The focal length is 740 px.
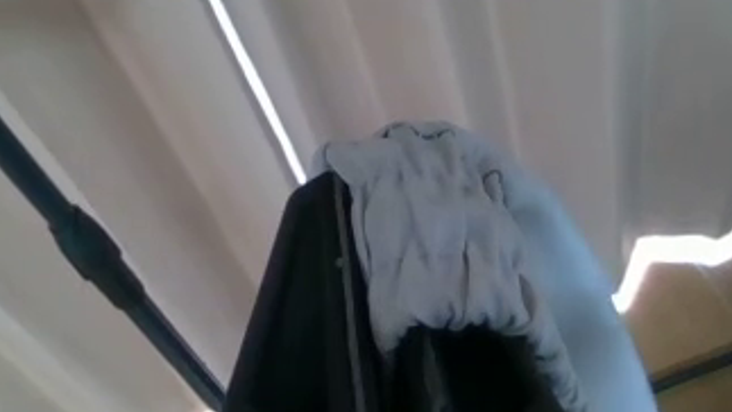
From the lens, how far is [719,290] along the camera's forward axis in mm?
1239

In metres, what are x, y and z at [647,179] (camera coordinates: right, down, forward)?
(0.394, -0.037, 1.089)

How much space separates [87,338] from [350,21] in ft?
1.884

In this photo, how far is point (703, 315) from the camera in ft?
3.998

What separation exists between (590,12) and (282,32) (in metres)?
0.350

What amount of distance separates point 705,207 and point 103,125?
897mm

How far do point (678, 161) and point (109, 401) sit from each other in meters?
0.913

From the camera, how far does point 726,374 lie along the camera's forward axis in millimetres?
1156

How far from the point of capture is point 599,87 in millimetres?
929

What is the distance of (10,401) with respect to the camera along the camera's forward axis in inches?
41.29

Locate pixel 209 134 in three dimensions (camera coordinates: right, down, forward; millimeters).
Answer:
(-174, -79, 805)

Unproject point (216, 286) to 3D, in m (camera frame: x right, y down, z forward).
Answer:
(-0.202, 0.106, 0.972)

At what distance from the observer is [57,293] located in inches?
36.11

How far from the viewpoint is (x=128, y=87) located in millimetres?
735

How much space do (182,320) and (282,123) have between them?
326 millimetres

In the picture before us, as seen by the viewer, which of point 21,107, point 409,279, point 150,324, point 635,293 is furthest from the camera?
point 635,293

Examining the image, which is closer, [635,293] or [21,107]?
[21,107]

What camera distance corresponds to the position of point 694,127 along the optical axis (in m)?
1.041

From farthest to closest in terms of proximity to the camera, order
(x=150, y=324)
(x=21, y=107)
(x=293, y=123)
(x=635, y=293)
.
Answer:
(x=635, y=293) → (x=293, y=123) → (x=21, y=107) → (x=150, y=324)

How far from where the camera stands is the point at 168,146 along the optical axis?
2.636 ft

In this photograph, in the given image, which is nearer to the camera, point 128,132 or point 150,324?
point 150,324

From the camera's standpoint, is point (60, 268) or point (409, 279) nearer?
point (409, 279)

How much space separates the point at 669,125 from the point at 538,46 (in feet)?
0.899
